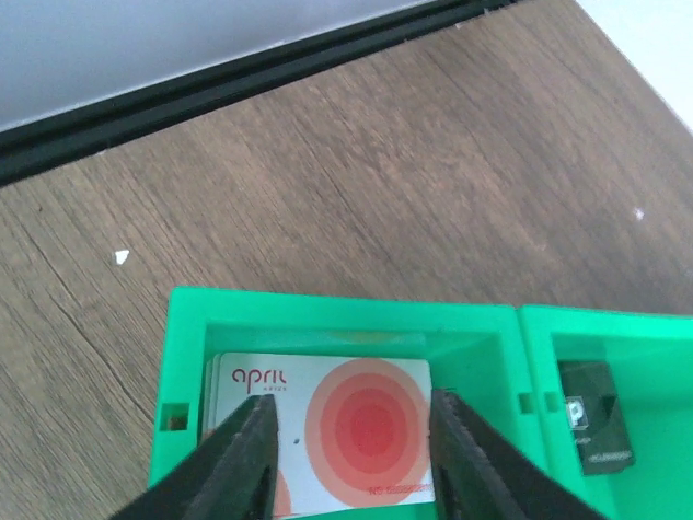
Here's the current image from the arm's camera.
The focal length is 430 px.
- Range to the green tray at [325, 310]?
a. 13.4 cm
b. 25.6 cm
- a
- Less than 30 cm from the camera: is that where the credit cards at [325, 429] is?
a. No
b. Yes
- b
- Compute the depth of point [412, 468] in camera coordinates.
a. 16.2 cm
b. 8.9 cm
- a
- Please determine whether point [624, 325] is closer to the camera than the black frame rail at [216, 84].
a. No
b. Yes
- b
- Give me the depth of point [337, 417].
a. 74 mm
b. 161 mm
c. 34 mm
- b
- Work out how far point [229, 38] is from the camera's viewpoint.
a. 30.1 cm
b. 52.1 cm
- a
